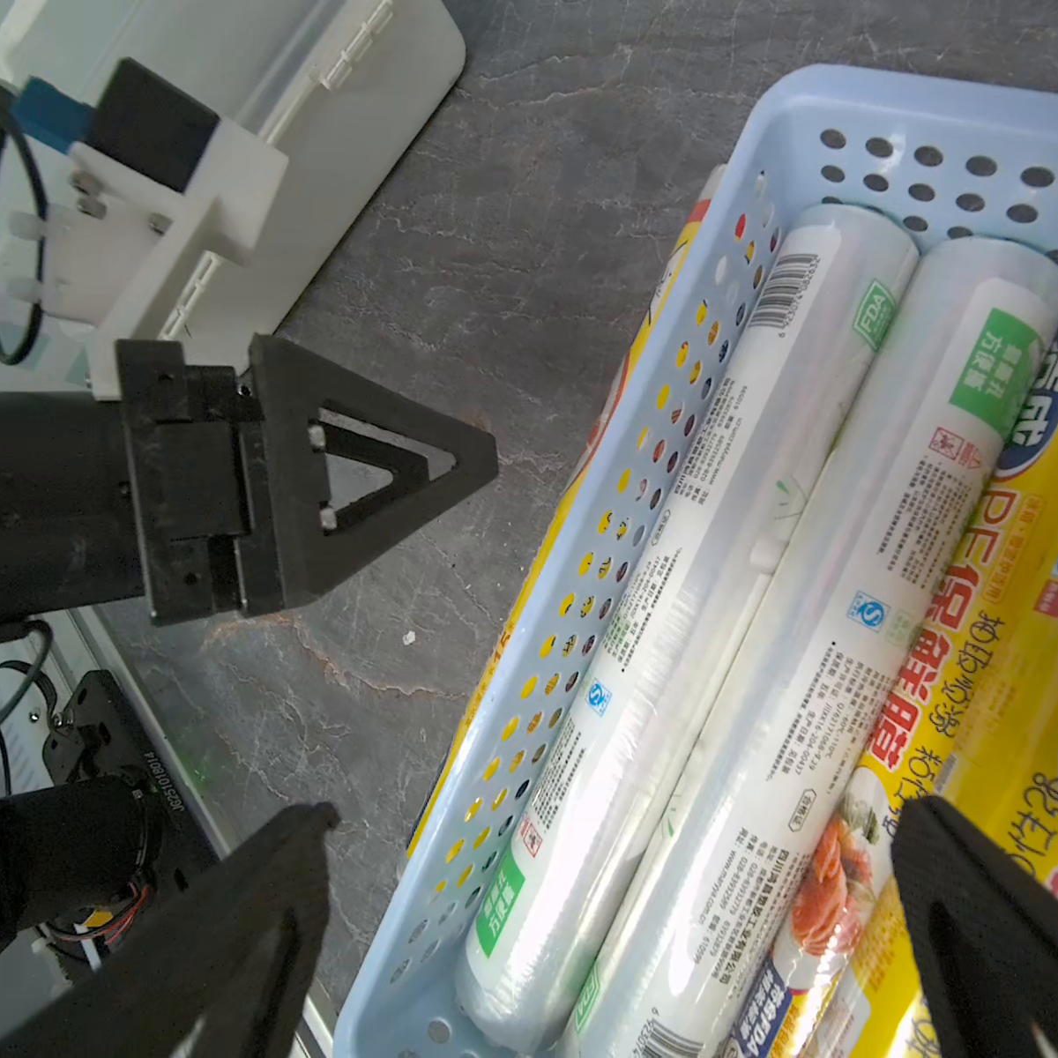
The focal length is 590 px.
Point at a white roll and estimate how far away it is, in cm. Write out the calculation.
Location: (845, 262)
Edges: (622, 598), (726, 646)
Size in pixels = sqrt((726 - 622)**2 + (646 - 598)**2) = 115 px
Real size ~ 4.0 cm
Depth = focal length * real size / size in pixels = 590 * 4.0 / 115 = 20.5 cm
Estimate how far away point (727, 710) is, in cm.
20.2
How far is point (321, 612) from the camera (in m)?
0.333
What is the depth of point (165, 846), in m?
0.340
